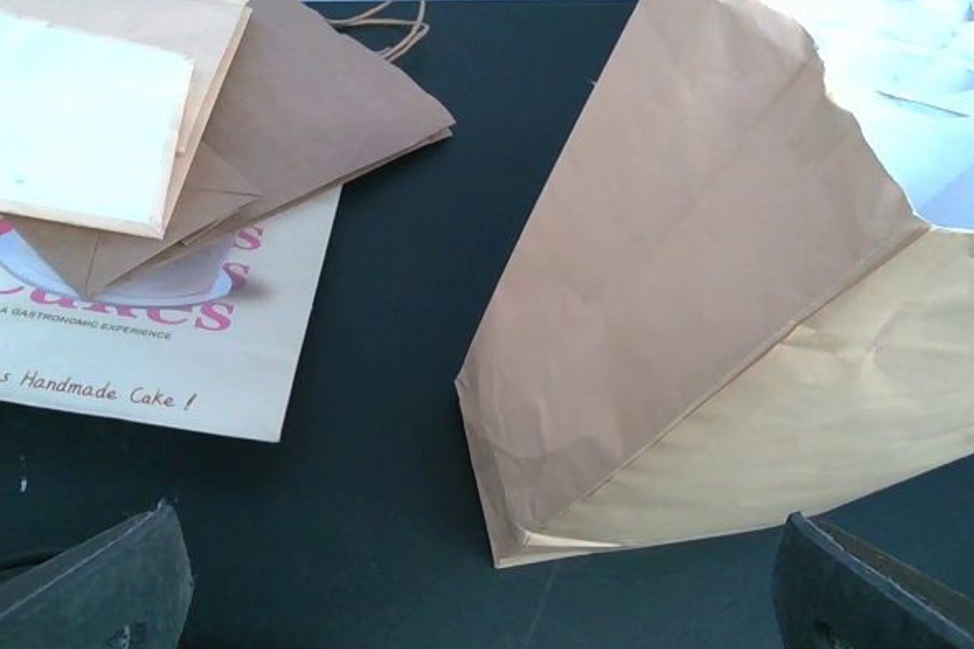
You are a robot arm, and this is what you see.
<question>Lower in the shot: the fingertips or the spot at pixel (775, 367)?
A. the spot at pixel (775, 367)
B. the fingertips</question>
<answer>B</answer>
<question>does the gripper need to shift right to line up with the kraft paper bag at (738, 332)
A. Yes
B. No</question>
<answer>A</answer>
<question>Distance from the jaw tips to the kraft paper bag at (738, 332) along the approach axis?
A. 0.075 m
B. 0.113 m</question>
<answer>A</answer>
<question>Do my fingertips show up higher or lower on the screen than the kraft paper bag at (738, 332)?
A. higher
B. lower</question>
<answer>B</answer>
